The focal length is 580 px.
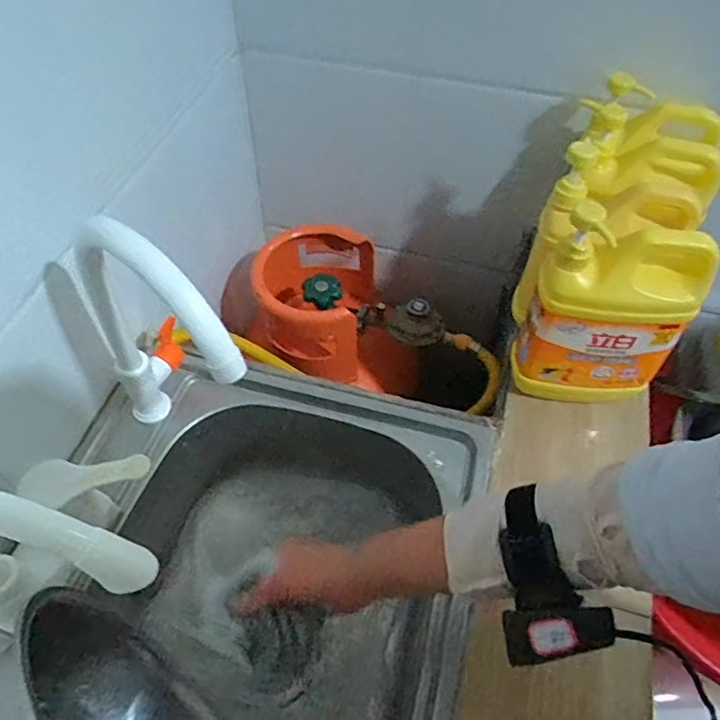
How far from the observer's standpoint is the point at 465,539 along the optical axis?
40.1 centimetres

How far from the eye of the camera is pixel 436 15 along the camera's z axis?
2.202 ft

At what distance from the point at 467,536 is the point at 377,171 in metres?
0.628

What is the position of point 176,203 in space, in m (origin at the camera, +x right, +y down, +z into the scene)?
(-0.288, -0.245, 0.902)

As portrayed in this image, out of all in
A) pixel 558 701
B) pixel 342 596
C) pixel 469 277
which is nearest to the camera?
pixel 342 596

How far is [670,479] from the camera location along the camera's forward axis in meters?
0.321

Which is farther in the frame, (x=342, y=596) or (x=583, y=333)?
(x=583, y=333)

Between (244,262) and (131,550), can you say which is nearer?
(131,550)

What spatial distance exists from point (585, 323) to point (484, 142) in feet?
1.161

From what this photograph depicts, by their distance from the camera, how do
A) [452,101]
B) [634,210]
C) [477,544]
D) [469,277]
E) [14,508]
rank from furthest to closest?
[469,277], [452,101], [634,210], [477,544], [14,508]

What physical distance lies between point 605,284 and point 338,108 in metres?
0.470

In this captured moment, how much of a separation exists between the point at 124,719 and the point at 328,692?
21.4 centimetres

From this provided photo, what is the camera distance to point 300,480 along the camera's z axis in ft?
2.429

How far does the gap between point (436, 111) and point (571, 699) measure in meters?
0.682

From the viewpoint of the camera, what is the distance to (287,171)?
0.902 metres

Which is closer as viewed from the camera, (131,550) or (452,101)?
(131,550)

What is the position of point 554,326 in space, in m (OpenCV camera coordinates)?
(0.191, -0.032, 0.565)

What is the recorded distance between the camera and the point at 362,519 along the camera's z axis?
0.741m

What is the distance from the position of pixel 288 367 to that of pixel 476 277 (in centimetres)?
38.5

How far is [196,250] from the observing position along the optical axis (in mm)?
962

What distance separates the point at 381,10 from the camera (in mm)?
691

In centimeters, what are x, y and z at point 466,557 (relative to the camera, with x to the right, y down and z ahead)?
(7.3, 13.6, 39.6)

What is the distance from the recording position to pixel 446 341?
0.817 metres
